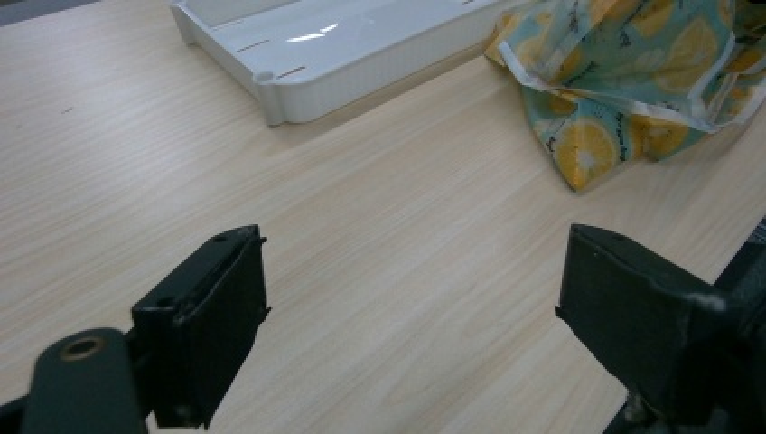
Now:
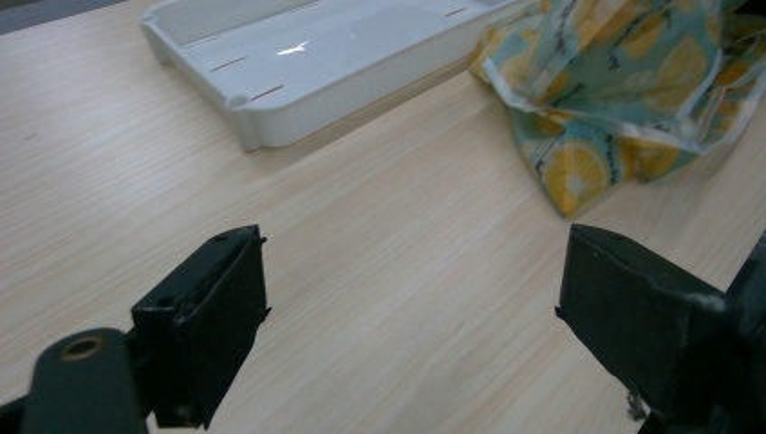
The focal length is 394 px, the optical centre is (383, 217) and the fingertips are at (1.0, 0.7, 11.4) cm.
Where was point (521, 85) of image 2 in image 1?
[534, 65]
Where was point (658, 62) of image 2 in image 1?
[669, 41]
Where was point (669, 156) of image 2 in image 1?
[678, 134]
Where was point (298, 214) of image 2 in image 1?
[319, 184]
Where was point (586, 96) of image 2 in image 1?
[598, 76]
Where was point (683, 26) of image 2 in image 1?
[695, 6]
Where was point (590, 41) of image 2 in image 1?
[603, 17]
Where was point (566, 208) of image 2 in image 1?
[576, 182]
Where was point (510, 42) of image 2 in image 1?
[525, 25]
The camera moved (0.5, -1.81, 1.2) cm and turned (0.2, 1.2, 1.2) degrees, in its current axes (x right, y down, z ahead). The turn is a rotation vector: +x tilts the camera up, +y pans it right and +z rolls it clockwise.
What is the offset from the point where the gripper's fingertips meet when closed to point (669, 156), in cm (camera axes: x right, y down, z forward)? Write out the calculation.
Match in image 1: (678, 134)
Lens distortion: small
Without the rotation = (678, 134) rotated by (-0.2, -1.2, -1.2) degrees = (663, 131)
Shift in y = 131 - 156 = -25 px
Pixels from centre = 131 - 217 = -86 px
Depth = (focal length × move down - pixels from centre × move ahead) / shift = (394 × (-1.81) - (-86) × 1.2) / (-25) = (-713.14 - (-103.2)) / (-25) = -609.94 / (-25) = 24.4 cm
Right of the camera ≈ 17.9 cm
Down from the camera ≈ -3.8 cm
Offset = (right, down, depth) - fingertips = (17.9, -3.8, 24.4) - (1.0, 0.7, 11.4) = (16.9, -4.5, 13.0) cm
Between the fingers? no
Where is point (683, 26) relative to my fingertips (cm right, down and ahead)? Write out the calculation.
Match in image 1: (695, 6)
Lens distortion: small
Without the rotation = (695, 6) rotated by (-0.2, -1.2, -1.2) degrees = (677, 5)
Shift in y = 5 - 26 = -21 px
Pixels from centre = 5 - 217 = -212 px
Depth = (focal length × move down - pixels from centre × move ahead) / shift = (394 × (-1.81) - (-212) × 1.2) / (-21) = (-713.14 - (-254.4)) / (-21) = -458.74 / (-21) = 21.8 cm
Right of the camera ≈ 16.8 cm
Down from the camera ≈ -10.8 cm
Offset = (right, down, depth) - fingertips = (16.8, -10.8, 21.8) - (1.0, 0.7, 11.4) = (15.8, -11.5, 10.4) cm
Between the fingers? no
